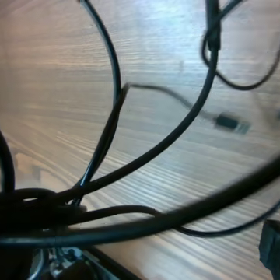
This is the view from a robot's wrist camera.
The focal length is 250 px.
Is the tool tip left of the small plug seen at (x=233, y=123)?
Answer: yes
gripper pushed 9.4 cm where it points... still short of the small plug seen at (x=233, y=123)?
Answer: yes
